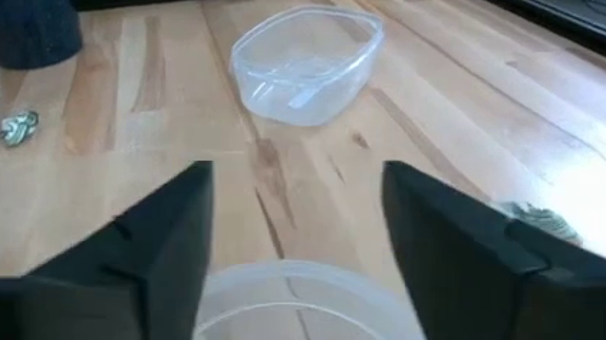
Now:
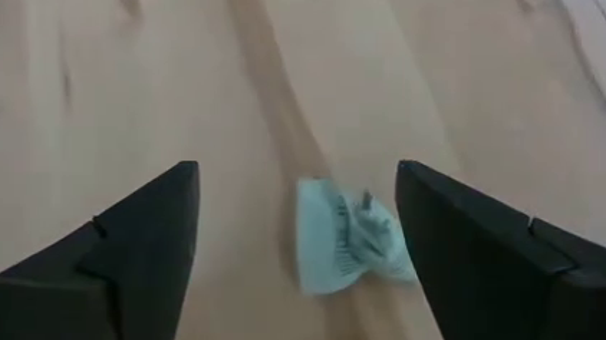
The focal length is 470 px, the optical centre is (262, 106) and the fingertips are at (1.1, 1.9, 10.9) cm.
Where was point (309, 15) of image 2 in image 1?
[459, 147]
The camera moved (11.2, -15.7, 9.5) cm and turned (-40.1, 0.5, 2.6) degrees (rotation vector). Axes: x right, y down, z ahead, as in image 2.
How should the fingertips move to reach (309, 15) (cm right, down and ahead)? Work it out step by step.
Same point in image 1: (459, 147)
Lens distortion: small
With the camera's turn undone = (459, 147) rotated by (40.1, -0.5, -2.6) degrees = (491, -236)
Disparity in y = -236 − 15 = -251 px
Pixels from centre = -236 − 106 = -342 px
Depth = (focal length × move down − pixels from centre × move ahead) ÷ disparity = (470 × (-15.7) − (-342) × 9.5) ÷ (-251) = (-7379 − (-3249)) ÷ (-251) = -4130 ÷ (-251) = 16.5 cm
Right of the camera = (x − centre x) × depth ÷ focal length = (309 − 262) × 16.5 ÷ 470 = 1.6 cm
Down from the camera = (y − centre y) × depth ÷ focal length = (15 − 106) × 16.5 ÷ 470 = -3.2 cm
Offset = (right, down, depth) − fingertips = (1.6, -3.2, 16.5) − (1.1, 1.9, 10.9) = (0.5, -5.1, 5.6) cm
If I closed now, would that point be between the fingertips? no
